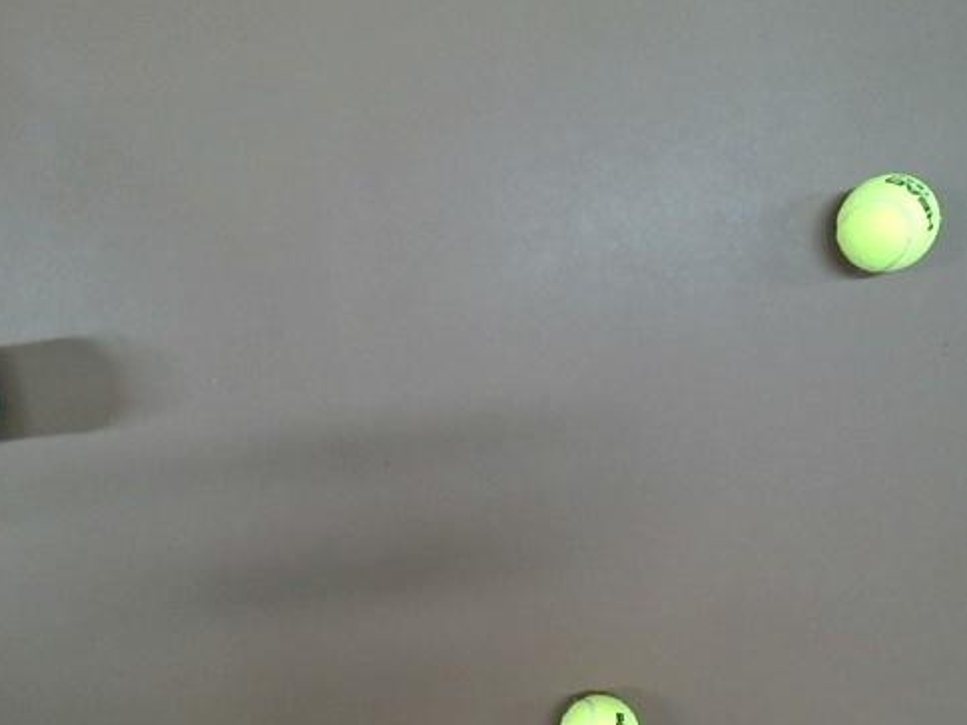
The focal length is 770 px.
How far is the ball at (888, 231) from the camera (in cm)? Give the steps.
Actual span: about 6.6 cm
Edges: (888, 174), (888, 271)
Apparent span = 271 - 174 = 97 px
Distance = focal length * actual span / apparent span = 770 * 6.6 / 97 = 52.4 cm
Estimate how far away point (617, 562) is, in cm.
64.4
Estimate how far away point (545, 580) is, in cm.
65.0
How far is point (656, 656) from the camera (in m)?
0.662
